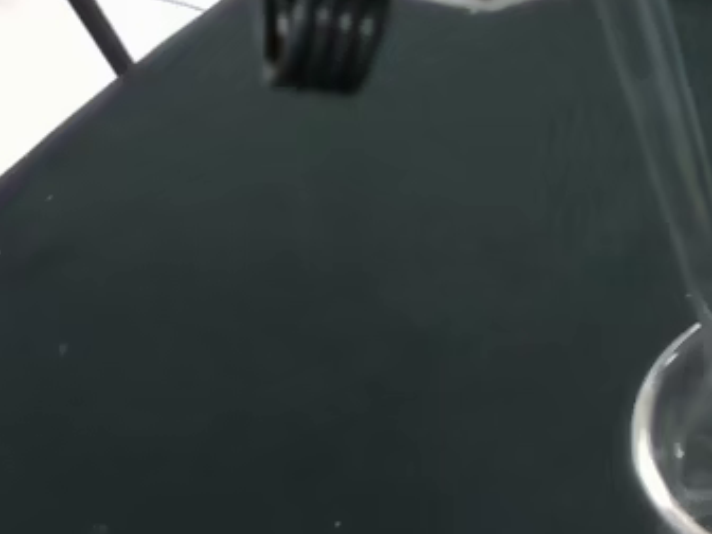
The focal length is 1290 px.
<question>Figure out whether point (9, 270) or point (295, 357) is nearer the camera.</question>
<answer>Point (295, 357), I think.</answer>
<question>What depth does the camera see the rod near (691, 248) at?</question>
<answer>0.389 m or so.</answer>
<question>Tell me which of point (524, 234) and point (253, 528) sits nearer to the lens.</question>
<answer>That's point (253, 528).</answer>
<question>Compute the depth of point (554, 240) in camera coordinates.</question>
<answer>The camera is 0.411 m from point (554, 240).</answer>
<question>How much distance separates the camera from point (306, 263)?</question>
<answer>0.438 m, roughly.</answer>
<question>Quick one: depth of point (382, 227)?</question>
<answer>The camera is 0.440 m from point (382, 227).</answer>
